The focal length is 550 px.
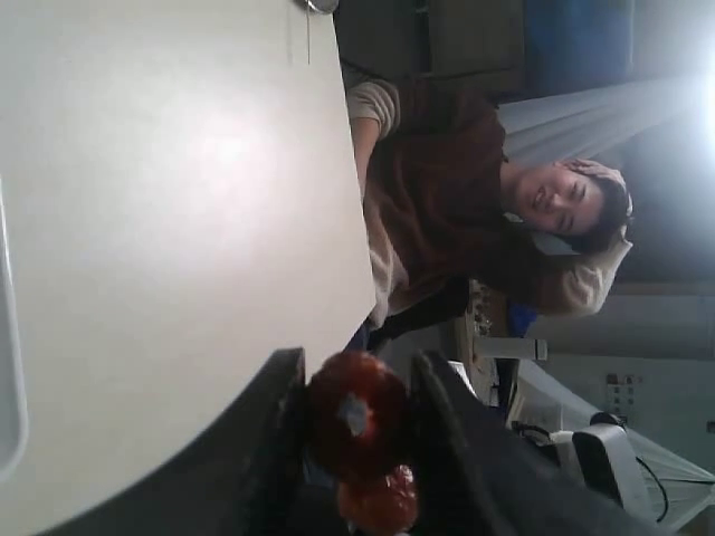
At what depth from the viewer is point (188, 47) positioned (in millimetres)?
517

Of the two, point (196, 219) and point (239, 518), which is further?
point (196, 219)

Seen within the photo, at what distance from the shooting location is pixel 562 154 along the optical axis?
2450mm

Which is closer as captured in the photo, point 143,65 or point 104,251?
point 104,251

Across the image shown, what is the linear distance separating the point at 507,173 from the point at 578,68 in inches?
75.01

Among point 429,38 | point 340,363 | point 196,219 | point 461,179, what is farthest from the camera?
point 429,38

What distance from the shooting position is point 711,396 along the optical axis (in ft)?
14.917

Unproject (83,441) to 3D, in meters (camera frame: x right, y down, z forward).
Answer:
(-0.192, 0.140, 0.392)

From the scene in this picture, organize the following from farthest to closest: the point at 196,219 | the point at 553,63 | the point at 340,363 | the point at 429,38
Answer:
the point at 429,38
the point at 553,63
the point at 196,219
the point at 340,363

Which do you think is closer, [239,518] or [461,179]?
[239,518]

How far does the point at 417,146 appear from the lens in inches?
53.93

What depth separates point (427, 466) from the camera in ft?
0.320

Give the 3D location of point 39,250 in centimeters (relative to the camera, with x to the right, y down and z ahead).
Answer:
(-20.8, 0.5, 36.6)

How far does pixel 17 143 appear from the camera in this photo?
35.5cm

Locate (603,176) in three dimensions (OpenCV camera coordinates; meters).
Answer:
(0.577, -0.155, 1.287)

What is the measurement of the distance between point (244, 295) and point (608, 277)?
1011mm

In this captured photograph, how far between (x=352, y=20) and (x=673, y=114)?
1.661 meters

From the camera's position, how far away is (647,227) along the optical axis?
11.163 ft

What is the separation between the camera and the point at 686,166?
2830 millimetres

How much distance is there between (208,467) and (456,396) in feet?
0.139

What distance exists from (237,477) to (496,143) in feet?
4.625

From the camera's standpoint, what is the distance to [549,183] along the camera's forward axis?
1331 mm

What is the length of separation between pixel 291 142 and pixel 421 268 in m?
0.779
